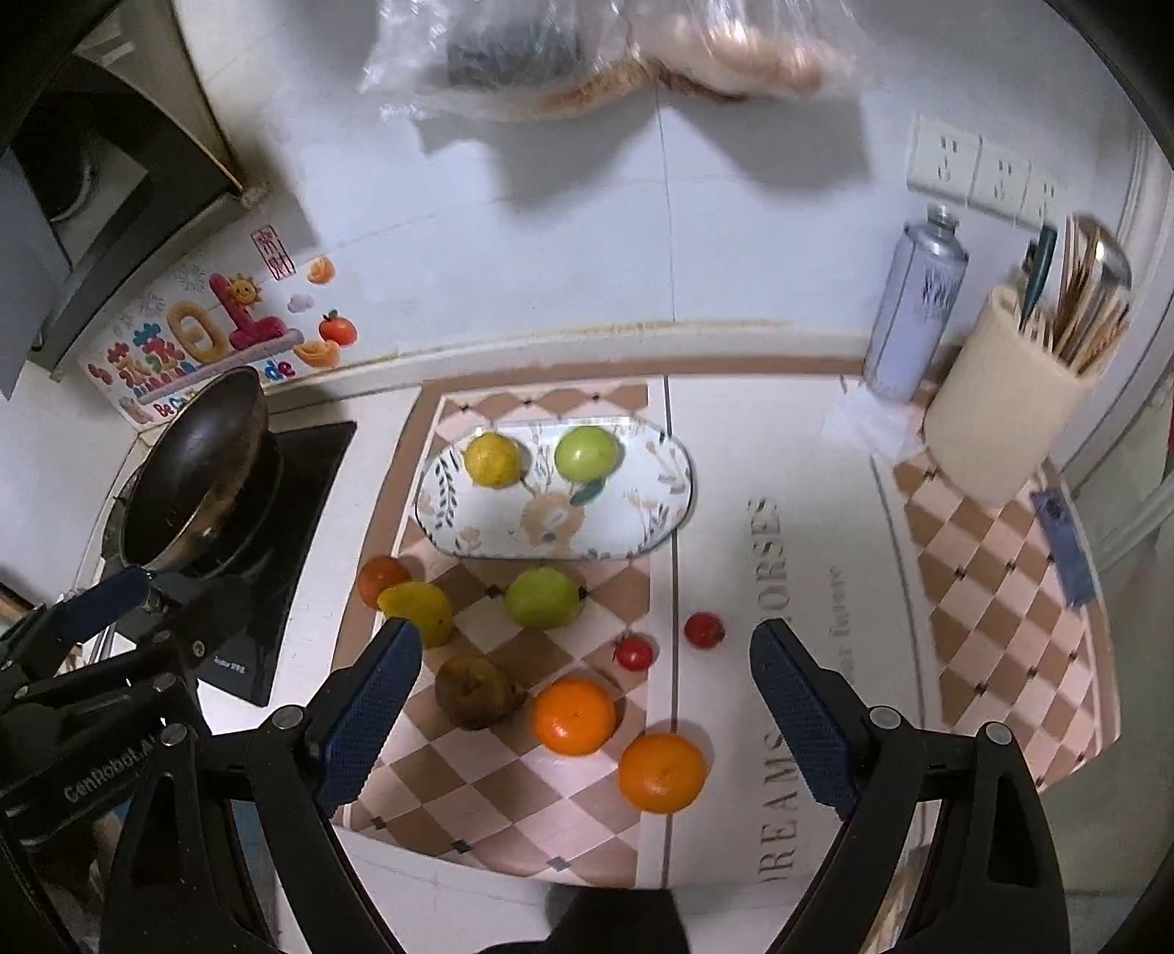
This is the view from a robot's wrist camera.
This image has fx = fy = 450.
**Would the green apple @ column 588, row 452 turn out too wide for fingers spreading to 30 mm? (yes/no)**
yes

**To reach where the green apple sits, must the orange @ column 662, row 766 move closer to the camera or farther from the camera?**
farther

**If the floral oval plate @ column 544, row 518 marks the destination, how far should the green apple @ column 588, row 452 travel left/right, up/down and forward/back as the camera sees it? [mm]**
left: 43 mm, down: 62 mm, forward: 22 mm

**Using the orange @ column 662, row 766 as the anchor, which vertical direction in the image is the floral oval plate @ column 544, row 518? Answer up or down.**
up

